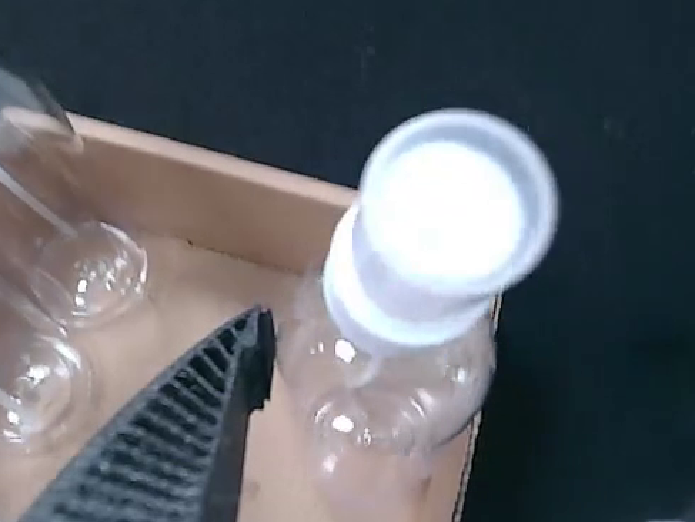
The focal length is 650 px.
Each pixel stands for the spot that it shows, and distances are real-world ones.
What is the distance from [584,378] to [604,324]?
0.020m

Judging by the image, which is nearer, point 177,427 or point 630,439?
point 177,427

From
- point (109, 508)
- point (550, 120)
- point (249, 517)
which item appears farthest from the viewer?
point (550, 120)

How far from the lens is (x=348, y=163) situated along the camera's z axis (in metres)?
0.243

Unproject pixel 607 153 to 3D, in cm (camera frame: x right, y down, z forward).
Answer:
(9.6, -4.0, 23.9)

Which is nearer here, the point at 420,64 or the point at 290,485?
the point at 290,485

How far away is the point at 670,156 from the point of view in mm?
238

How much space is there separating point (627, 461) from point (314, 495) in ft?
0.304

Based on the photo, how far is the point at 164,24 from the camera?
0.891 ft

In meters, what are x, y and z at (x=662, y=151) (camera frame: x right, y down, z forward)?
(0.116, -0.040, 0.239)

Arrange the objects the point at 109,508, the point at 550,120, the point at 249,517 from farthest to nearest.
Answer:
the point at 550,120, the point at 249,517, the point at 109,508

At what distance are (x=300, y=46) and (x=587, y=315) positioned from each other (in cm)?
15.5

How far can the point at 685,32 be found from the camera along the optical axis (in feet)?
0.859

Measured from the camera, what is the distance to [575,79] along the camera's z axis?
0.254 meters

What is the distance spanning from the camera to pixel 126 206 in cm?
21.5

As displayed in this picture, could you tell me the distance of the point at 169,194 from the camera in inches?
7.79

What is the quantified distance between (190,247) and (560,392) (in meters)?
0.132

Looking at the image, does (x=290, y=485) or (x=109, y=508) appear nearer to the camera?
(x=109, y=508)

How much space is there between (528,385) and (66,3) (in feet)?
0.801

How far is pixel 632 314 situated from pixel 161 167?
0.155 meters

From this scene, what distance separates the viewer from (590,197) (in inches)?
9.13

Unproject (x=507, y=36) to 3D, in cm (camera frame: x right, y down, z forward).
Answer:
(6.6, -9.2, 26.5)

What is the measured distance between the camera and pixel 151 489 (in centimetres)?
9.0
